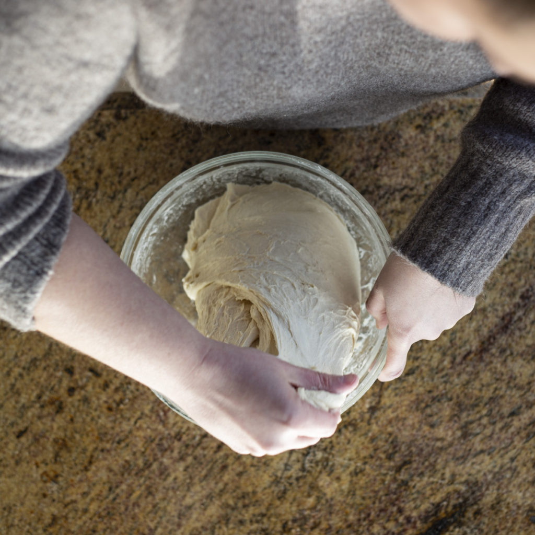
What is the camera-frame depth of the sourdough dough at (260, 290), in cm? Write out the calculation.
Edge pixels: (282, 183), (283, 361)
Actual size parallel to the image plane ≈ 24.6 cm
Apparent size = sqrt((283 - 282)^2 + (361 - 183)^2) = 178 px
Focal length ≈ 450 px
Depth = focal length * actual size / apparent size = 450 * 24.6 / 178 = 62.2 cm
